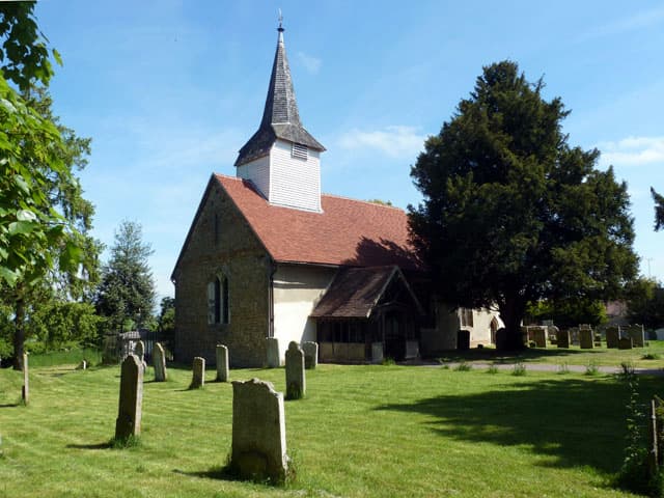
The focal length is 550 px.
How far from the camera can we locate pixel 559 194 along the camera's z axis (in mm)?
26438

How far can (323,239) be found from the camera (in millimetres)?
28125

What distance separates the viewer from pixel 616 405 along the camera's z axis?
11.5 meters

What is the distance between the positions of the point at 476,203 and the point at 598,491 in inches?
774

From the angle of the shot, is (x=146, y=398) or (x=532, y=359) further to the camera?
(x=532, y=359)

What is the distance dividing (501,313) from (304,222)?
11.6 m

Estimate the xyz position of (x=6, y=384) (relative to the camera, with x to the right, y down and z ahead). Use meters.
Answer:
(-10.01, 4.17, 16.88)

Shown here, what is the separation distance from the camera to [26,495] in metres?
6.34

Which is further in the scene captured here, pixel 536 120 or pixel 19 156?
pixel 536 120

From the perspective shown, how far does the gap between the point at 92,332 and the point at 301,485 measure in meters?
25.5

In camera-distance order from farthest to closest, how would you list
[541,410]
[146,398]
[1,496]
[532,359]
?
[532,359] → [146,398] → [541,410] → [1,496]

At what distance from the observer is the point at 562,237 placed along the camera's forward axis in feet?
87.5

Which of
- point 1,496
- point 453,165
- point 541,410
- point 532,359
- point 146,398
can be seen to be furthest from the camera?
point 453,165

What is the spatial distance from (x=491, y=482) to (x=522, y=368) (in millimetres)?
11859

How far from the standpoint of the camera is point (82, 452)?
28.1ft

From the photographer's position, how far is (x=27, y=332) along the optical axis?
85.0ft

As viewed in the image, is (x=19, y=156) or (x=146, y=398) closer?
(x=19, y=156)

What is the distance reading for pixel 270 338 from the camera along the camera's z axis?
75.2 feet

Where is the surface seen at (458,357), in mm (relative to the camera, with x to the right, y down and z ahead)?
(5953, 5120, 25891)

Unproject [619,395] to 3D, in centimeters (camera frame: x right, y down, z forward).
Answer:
(665, 339, 1266)

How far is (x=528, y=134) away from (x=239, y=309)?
1674 centimetres

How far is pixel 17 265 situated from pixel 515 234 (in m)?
23.1

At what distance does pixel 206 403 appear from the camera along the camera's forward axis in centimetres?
1358
